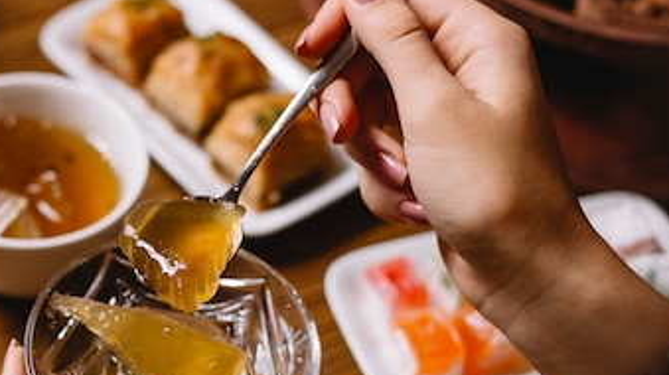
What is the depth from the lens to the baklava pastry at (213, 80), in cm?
70.3
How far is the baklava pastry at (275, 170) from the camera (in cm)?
67.9
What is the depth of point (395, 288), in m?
0.639
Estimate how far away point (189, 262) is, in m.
0.568
